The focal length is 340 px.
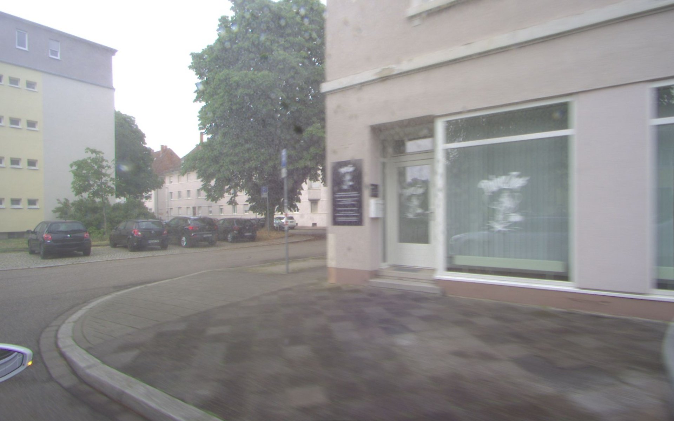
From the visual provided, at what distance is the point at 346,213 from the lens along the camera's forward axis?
6885 millimetres

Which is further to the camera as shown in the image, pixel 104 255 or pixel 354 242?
pixel 104 255

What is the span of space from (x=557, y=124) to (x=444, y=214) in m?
2.10

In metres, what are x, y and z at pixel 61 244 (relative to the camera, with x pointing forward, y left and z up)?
(13.51, 10.79, -1.03)

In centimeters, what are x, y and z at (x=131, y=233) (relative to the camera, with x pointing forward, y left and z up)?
(1640, 980, -76)

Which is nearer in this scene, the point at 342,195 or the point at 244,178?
the point at 342,195

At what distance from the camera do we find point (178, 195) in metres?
66.9

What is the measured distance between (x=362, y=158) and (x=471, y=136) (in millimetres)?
1975

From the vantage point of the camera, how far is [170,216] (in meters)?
68.9

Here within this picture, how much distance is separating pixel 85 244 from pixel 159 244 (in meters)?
3.34

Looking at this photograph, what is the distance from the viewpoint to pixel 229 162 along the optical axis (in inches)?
873

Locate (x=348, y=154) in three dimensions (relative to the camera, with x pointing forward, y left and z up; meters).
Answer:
(6.86, -0.21, 1.20)

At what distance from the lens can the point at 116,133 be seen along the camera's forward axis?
29.5 meters

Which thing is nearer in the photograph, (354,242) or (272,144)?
(354,242)

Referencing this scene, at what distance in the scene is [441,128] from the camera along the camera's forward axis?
5878 millimetres

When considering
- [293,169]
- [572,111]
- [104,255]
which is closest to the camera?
[572,111]

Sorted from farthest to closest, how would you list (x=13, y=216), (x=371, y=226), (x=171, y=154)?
(x=171, y=154) > (x=13, y=216) > (x=371, y=226)

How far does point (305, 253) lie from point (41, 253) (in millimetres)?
11554

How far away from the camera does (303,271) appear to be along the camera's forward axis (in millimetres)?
8380

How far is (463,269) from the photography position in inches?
227

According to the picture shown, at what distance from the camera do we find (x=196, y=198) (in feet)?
206

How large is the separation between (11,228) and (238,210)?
31305 mm

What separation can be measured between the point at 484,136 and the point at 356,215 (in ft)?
8.65
